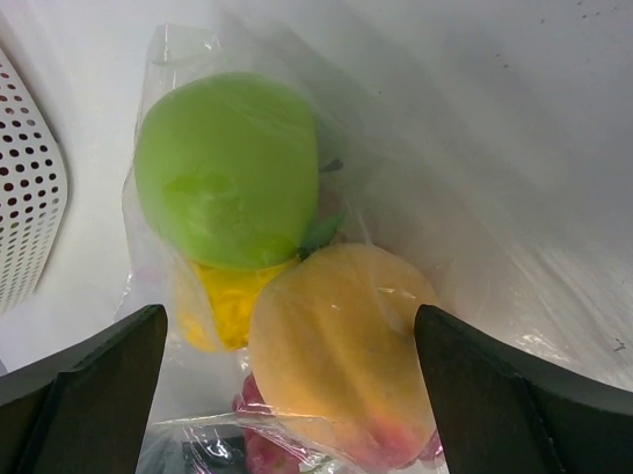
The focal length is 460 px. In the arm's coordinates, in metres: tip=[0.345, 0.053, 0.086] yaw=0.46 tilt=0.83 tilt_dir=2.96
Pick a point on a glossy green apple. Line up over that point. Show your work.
Glossy green apple: at (226, 157)
Spot straight below the gripper: (309, 302)
Offset right in the picture: about -0.035 m
Offset up in the picture: about 0.046 m
Picture right, in the arm's axes = (cos(yaw), sin(yaw)) = (cos(0.46), sin(0.46)) = (0.896, 0.444)
Picture up, in the arm's axes = (-sin(yaw), cos(yaw)) = (-0.444, 0.896)
Move = offset right * picture right + offset up * picture up = -0.035 * (0.896, 0.444) + 0.046 * (-0.444, 0.896) = (-0.052, 0.026) m
Goal = tip + move = (0.345, 0.053) + (-0.052, 0.026) = (0.293, 0.079) m
Length of the move = sqrt((-0.052)^2 + 0.026^2) = 0.058 m
Lined up to begin with (within 0.02 m)? 0.058 >= 0.02, so no
